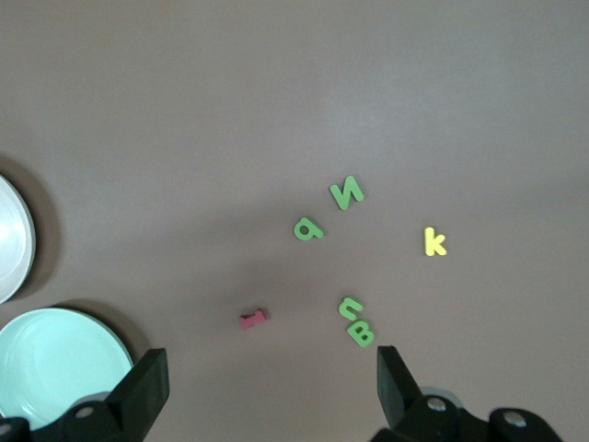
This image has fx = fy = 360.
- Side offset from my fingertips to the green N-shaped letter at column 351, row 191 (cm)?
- Right by 7.5 cm.
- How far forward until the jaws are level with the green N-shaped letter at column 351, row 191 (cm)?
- Approx. 25.1 cm.
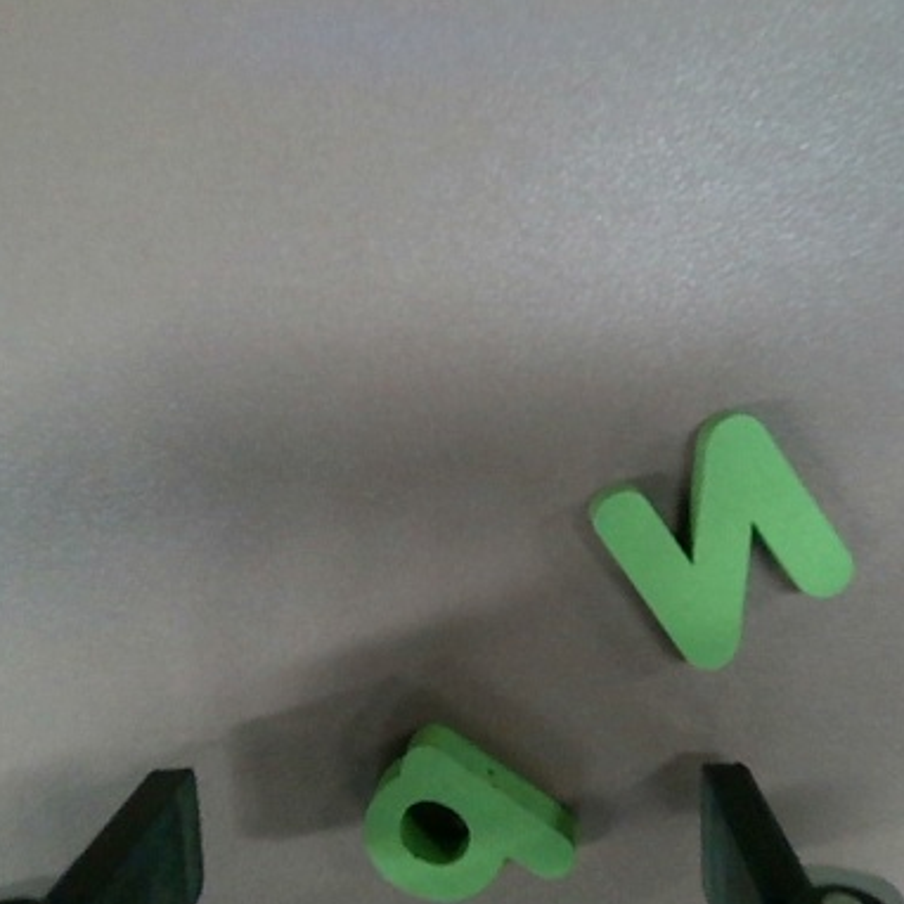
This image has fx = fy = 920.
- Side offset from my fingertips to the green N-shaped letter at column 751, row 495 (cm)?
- Right by 4.7 cm.
